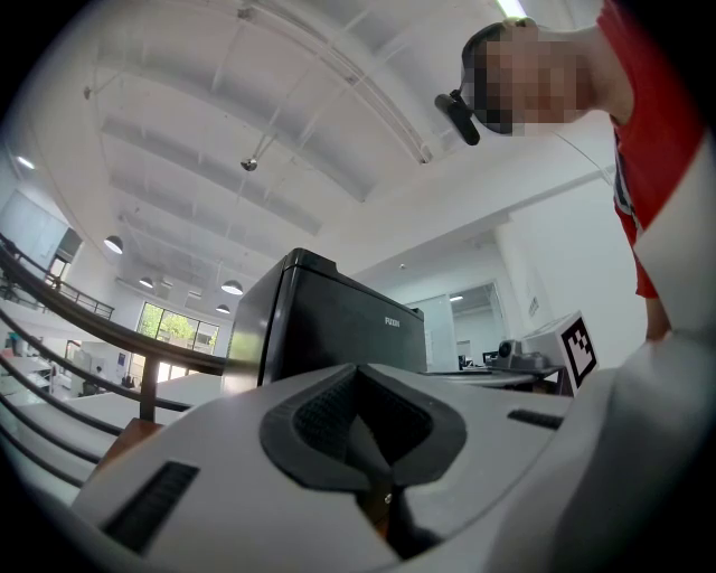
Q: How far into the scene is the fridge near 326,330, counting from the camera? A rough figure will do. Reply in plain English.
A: Maybe 21 cm.
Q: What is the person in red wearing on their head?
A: A dark head-mounted device
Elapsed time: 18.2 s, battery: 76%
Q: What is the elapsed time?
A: The elapsed time is 18.2 s.
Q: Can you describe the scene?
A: This is a fisheye view of a bright indoor space with a high white ceiling and hanging lamps. A black boxy appliance stands in front of a pale gripper, with a dark railing on the left. A person in a red top leans in from the right, near a white box with a black-and-white square marker.
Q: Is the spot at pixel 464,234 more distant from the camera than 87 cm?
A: Yes
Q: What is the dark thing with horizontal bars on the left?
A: A metal railing
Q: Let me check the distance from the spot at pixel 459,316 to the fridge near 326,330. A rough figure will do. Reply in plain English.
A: Just about 777 cm.
